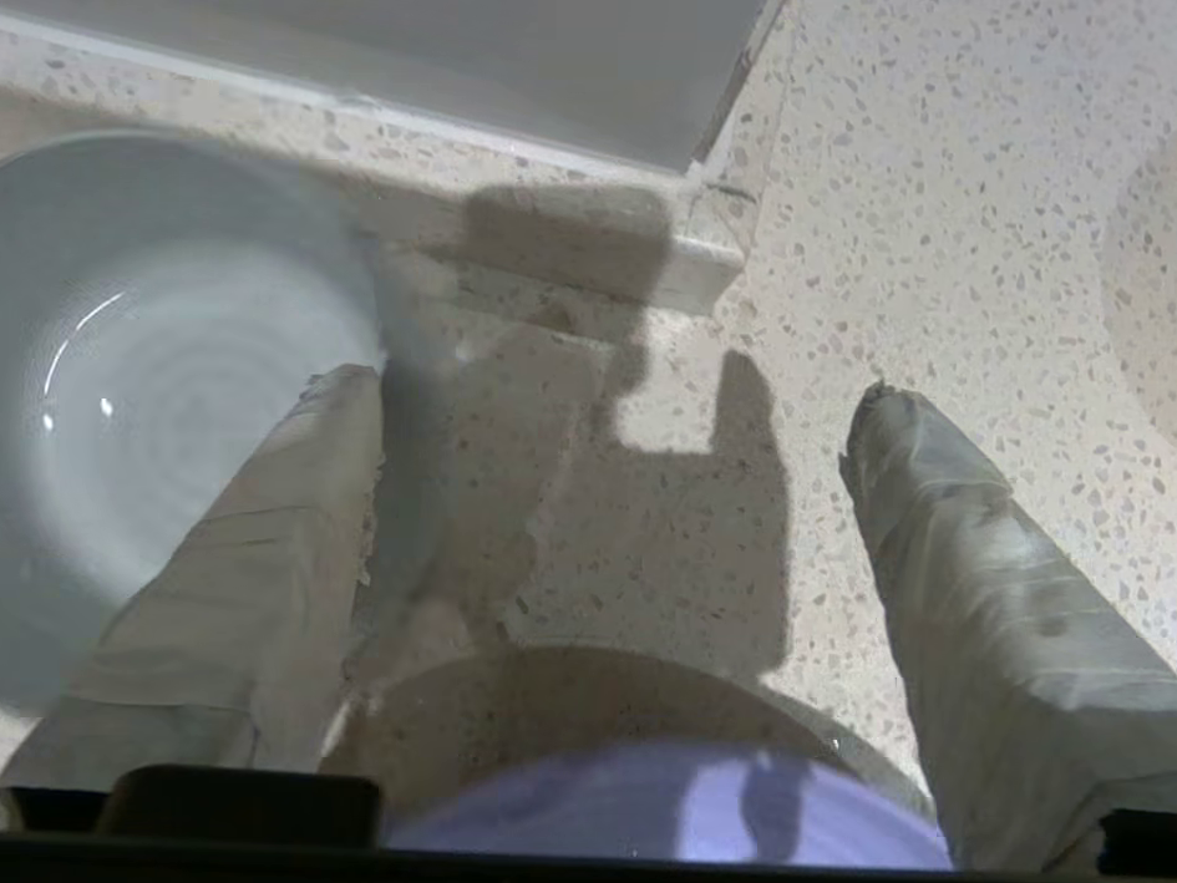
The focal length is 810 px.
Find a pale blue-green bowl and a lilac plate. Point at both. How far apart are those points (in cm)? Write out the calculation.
Pale blue-green bowl: at (54, 412), depth ≈ 20.2 cm
Lilac plate: at (661, 810), depth ≈ 19.6 cm
Difference in the image plane ≈ 18.1 cm
Depth difference = 20.2 − 19.6 = 0.6 cm
Total distance = √(difference in the image plane² + depth difference²) = √(18.1² + 0.6²) = 18.1 cm
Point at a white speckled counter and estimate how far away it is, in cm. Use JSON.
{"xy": [963, 188], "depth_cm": 22.7}
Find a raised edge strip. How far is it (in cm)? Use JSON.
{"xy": [549, 263], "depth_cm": 21.0}
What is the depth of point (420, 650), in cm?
21.1
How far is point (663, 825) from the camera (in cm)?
19.5
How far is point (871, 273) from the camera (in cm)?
22.4
